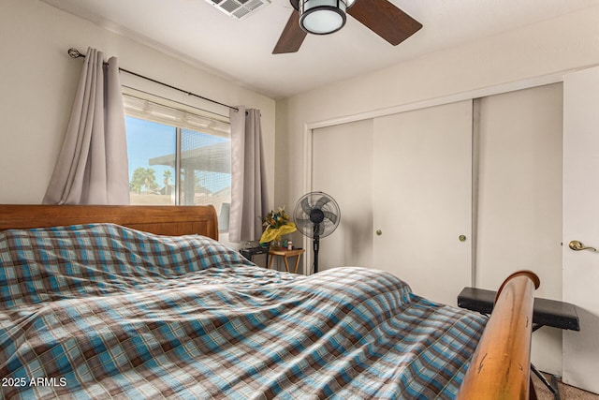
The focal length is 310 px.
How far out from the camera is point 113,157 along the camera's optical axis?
215cm

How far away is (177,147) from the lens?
2.75 m

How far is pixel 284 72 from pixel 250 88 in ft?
1.71

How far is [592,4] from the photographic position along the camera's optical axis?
193 cm

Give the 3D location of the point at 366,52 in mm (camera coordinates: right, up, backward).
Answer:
(547, 1200, -2559)

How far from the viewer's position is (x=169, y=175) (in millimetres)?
2678

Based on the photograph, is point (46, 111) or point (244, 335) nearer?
point (244, 335)

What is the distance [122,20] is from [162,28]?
0.25 m

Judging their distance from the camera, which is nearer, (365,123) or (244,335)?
(244,335)

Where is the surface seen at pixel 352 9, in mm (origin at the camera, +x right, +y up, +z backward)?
(266, 956, -1576)

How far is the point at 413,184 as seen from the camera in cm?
268

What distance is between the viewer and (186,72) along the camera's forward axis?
2732 millimetres

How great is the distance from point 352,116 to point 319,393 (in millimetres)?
2681

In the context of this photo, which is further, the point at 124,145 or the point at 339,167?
the point at 339,167

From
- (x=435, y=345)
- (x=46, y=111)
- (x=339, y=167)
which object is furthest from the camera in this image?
(x=339, y=167)

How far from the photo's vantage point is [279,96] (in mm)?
3576

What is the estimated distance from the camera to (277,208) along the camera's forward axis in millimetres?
3629

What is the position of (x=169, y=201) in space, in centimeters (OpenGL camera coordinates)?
(-110, -2, -266)

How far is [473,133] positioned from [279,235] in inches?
73.0

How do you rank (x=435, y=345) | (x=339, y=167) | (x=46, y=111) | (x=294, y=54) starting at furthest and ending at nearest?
1. (x=339, y=167)
2. (x=294, y=54)
3. (x=46, y=111)
4. (x=435, y=345)

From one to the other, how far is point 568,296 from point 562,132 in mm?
1043

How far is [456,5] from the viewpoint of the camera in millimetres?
1943

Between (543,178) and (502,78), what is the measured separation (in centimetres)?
76
